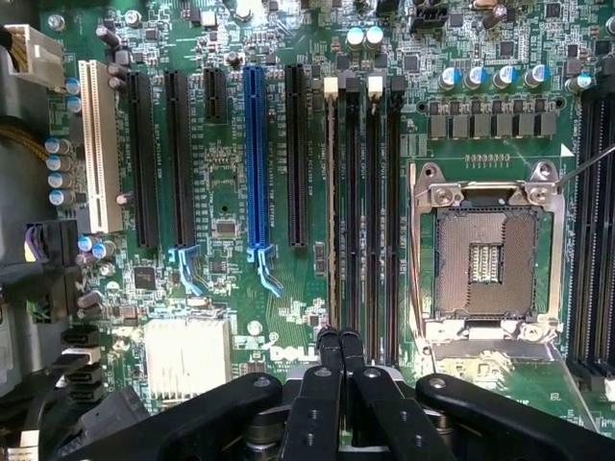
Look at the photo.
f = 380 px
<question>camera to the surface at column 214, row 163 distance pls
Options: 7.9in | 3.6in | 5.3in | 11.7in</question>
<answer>7.9in</answer>
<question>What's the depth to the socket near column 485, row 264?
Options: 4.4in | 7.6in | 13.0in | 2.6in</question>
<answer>7.6in</answer>
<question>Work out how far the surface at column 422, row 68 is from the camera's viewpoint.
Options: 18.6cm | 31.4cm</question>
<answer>18.6cm</answer>
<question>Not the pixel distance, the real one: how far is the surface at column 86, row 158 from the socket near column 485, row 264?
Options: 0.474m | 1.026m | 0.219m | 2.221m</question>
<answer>0.219m</answer>
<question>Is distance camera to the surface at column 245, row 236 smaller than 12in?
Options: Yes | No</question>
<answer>Yes</answer>
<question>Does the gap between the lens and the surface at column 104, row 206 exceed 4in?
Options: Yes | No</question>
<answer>Yes</answer>
